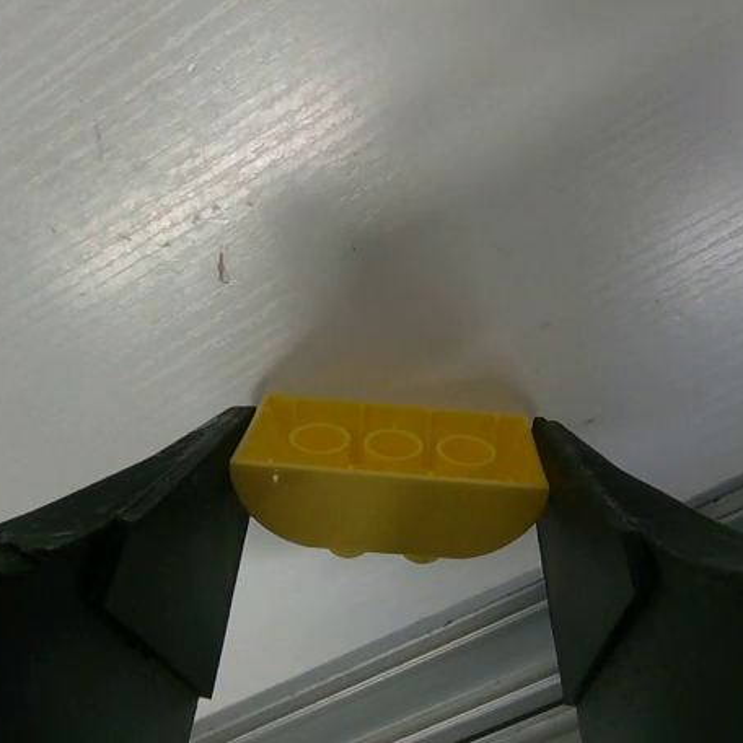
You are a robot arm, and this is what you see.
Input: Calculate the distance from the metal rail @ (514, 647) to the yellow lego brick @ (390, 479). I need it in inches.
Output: 4.2
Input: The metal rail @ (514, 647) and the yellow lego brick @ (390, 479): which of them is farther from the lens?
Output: metal rail
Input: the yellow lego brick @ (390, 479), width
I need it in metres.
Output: 0.033
